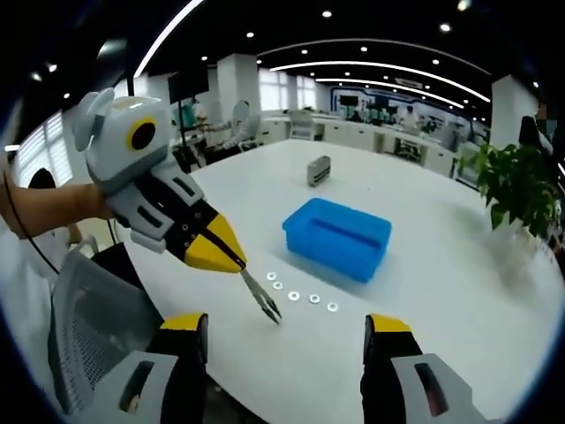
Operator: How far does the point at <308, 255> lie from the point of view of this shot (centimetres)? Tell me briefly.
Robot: Somewhere near 31.2 cm.
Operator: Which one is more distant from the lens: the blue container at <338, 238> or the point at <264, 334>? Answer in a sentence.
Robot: It would be the blue container at <338, 238>.
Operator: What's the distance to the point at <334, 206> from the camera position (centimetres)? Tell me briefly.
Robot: Maybe 36.2 cm.
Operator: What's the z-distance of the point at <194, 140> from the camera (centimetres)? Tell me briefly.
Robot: Roughly 189.3 cm.
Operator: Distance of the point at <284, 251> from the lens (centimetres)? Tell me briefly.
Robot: Looks like 33.5 cm.
